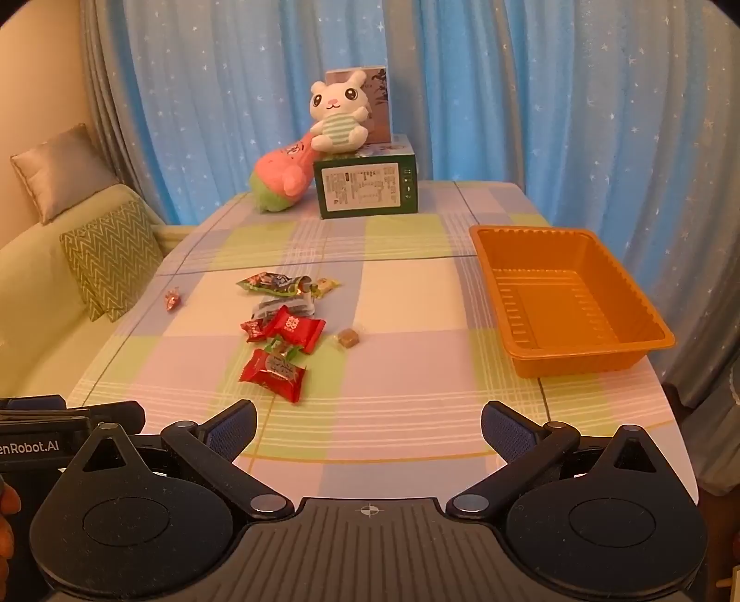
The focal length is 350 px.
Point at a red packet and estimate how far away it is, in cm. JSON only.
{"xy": [301, 331], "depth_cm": 41.2}
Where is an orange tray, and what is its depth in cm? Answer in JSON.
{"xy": [569, 308], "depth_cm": 42.4}
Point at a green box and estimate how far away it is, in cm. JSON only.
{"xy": [373, 180], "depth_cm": 64.1}
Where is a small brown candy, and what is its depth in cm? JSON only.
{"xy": [348, 337], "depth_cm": 41.0}
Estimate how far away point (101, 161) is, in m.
1.11
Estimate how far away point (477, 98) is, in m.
0.77
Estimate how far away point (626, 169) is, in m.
0.68
